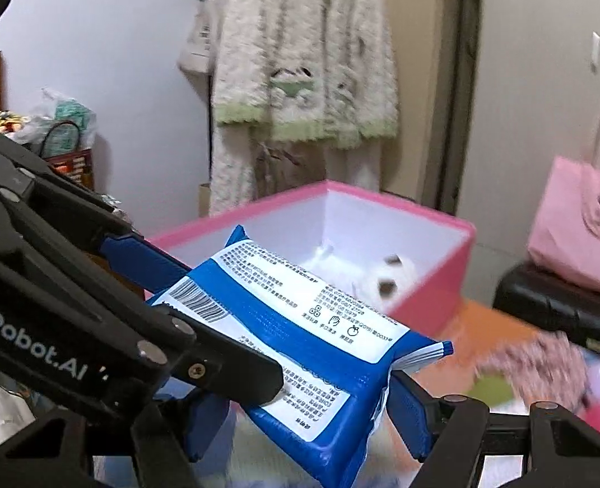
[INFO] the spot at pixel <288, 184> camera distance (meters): 1.616
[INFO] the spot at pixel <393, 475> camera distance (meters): 0.265
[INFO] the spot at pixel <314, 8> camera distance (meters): 0.971
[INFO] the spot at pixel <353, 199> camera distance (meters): 0.530
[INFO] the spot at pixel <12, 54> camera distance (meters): 1.014
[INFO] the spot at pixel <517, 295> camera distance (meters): 0.868
